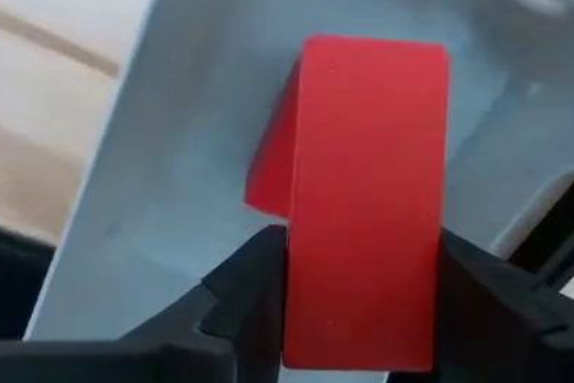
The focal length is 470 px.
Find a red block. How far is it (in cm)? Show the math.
Location: (347, 174)
Endpoints: (333, 368), (354, 39)
Size in the image = √((354 - 333)² + (368 - 39)²) = 330 px
Physical size ≈ 6.4 cm
Depth = focal length × physical size / size in the image = 470 × 6.4 / 330 = 9.1 cm
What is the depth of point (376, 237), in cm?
9.0
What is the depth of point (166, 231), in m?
0.224
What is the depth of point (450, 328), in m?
0.084
